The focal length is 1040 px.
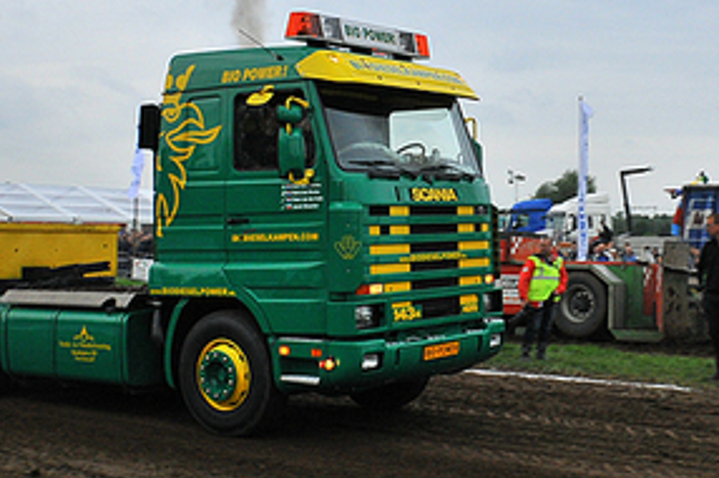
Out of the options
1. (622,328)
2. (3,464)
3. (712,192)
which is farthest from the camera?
(712,192)

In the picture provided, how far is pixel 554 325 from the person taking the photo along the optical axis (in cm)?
1599

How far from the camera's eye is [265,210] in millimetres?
7978

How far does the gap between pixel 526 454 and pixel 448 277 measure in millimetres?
1533

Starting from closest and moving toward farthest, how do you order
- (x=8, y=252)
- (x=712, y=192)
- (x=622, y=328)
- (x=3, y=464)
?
1. (x=3, y=464)
2. (x=8, y=252)
3. (x=622, y=328)
4. (x=712, y=192)

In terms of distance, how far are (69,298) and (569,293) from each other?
8.52 meters

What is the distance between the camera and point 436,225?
8231 mm

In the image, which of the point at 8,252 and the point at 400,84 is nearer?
the point at 400,84

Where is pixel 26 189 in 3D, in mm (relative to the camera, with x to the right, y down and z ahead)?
(-12711, -1917, 40986)

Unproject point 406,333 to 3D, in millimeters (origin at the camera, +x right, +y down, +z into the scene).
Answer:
(363, 716, 7998)

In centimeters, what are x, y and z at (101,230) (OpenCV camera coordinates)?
(-288, -11, 1197)

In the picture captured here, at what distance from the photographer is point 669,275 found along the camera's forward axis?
15.3 metres

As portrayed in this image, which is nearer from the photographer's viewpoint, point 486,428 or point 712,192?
point 486,428

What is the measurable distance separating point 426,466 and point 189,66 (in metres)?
3.71

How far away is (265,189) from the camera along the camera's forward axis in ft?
26.2

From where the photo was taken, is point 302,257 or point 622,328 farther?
point 622,328

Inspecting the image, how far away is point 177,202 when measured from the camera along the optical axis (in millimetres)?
8573

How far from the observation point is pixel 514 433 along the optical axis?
28.0 feet

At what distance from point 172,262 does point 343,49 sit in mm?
2225

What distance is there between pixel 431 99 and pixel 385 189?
1.21m

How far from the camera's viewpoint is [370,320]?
302 inches

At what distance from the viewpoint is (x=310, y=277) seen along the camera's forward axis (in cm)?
769

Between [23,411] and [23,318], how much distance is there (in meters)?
0.85
